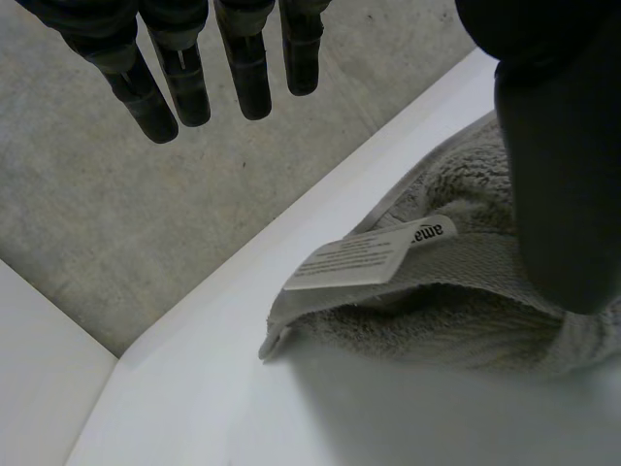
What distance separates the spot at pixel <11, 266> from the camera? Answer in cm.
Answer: 55.9
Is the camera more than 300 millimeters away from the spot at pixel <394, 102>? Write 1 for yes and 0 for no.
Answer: 1
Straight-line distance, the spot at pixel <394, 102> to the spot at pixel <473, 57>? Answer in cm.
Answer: 14.1
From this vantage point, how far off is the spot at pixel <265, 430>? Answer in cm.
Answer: 20.5
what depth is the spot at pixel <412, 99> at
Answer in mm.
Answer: 653
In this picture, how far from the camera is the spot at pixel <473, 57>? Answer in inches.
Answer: 24.1
